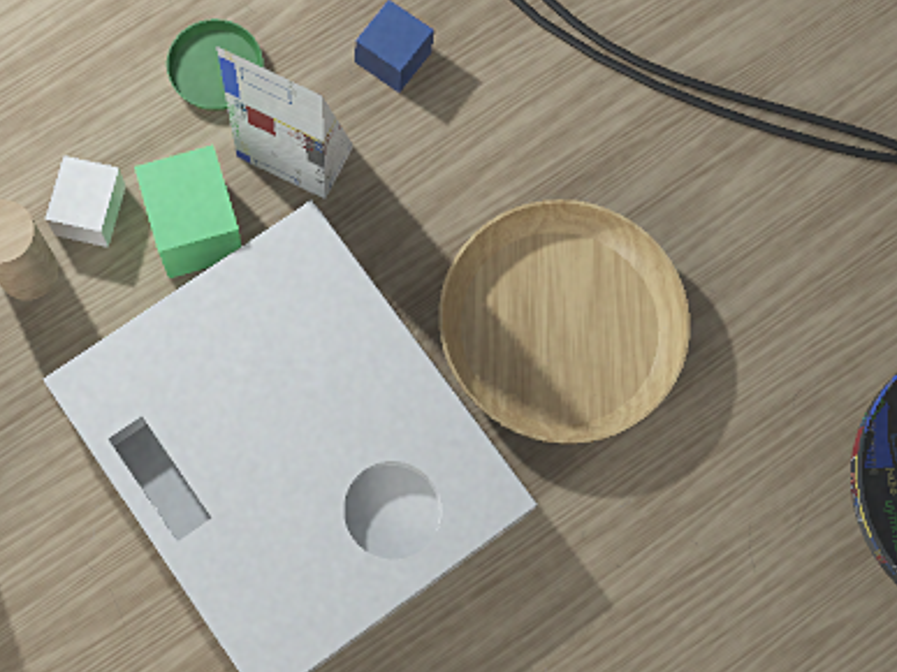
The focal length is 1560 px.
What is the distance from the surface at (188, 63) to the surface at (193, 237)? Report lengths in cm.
13.2
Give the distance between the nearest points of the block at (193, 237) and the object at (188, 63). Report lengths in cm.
3.8
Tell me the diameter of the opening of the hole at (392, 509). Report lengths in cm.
5.1
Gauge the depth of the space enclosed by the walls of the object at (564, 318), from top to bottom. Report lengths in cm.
1.9
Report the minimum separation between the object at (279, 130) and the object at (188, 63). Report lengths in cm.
0.9
